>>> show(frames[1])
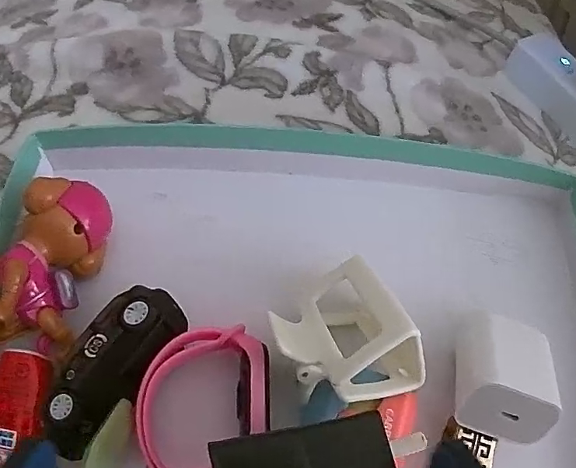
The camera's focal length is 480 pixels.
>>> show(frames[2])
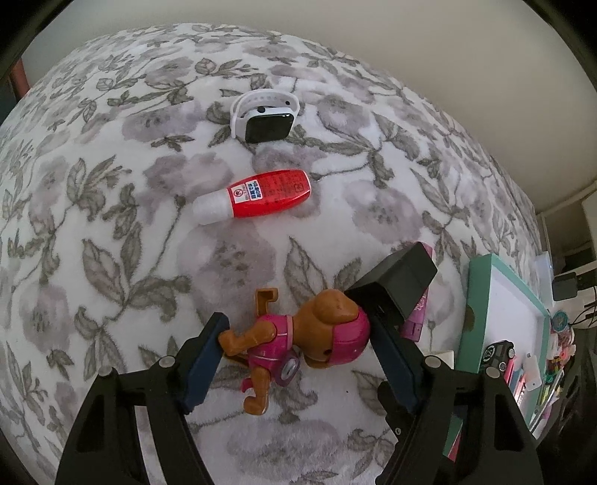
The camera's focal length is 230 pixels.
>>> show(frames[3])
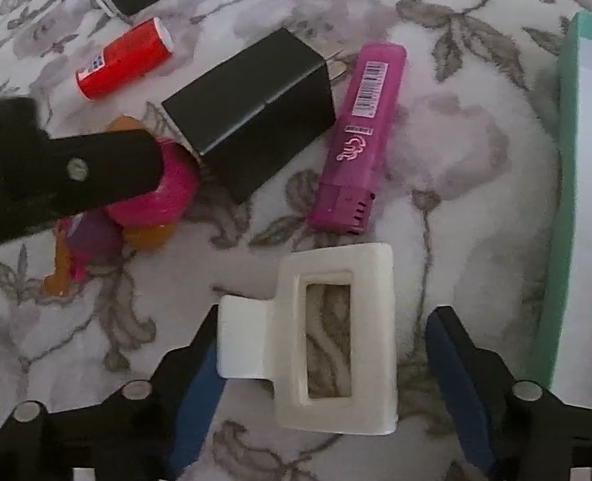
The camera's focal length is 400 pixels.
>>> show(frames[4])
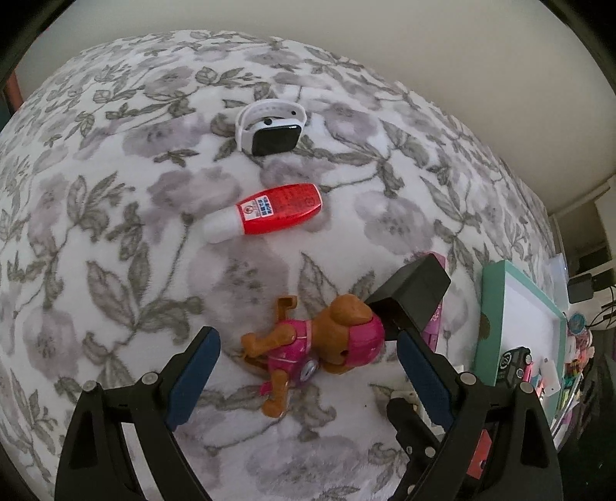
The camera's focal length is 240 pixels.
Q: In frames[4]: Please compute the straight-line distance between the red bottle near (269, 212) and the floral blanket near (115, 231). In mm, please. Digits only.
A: 112
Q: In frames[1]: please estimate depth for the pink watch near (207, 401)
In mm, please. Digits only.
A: 183
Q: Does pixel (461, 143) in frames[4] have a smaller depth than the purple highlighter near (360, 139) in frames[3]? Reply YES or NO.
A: NO
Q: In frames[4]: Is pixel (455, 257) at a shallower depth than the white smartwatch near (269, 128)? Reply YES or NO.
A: NO
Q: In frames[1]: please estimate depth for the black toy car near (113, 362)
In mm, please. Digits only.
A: 161
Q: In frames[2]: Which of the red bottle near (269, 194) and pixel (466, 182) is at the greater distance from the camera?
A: pixel (466, 182)
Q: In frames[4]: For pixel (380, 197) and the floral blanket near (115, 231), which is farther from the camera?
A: pixel (380, 197)
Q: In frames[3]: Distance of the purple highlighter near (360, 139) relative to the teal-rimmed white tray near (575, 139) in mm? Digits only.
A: 73
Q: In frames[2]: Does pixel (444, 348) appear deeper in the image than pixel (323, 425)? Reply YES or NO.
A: YES
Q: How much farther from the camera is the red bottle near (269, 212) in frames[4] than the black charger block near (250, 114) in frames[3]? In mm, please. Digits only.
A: 21
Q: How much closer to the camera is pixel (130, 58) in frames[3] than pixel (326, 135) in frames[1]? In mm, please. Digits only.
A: 50
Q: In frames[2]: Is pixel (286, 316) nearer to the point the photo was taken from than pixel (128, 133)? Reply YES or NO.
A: YES
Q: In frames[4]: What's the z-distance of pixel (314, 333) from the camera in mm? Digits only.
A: 119
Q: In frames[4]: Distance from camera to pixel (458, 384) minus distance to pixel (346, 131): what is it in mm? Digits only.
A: -130
